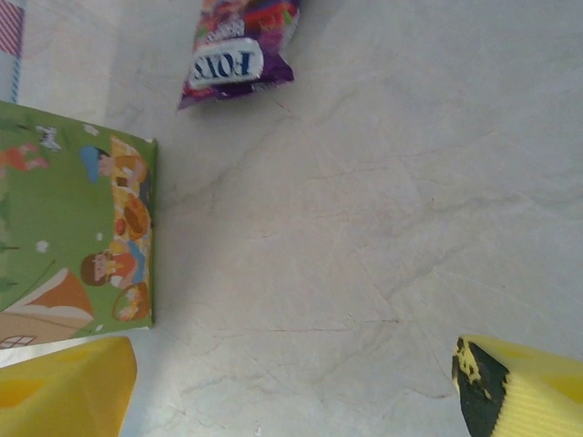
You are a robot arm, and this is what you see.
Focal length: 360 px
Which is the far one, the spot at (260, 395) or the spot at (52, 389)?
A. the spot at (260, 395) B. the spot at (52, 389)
A. the spot at (260, 395)
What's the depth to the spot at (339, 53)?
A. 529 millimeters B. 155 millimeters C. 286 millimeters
C. 286 millimeters
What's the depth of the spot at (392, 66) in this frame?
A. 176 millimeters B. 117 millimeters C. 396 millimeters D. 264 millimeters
D. 264 millimeters
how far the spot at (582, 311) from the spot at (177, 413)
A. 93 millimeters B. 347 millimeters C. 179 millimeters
B. 347 millimeters
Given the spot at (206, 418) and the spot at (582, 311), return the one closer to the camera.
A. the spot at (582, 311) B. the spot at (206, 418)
A. the spot at (582, 311)
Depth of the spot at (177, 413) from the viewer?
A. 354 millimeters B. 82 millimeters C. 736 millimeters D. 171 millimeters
A. 354 millimeters
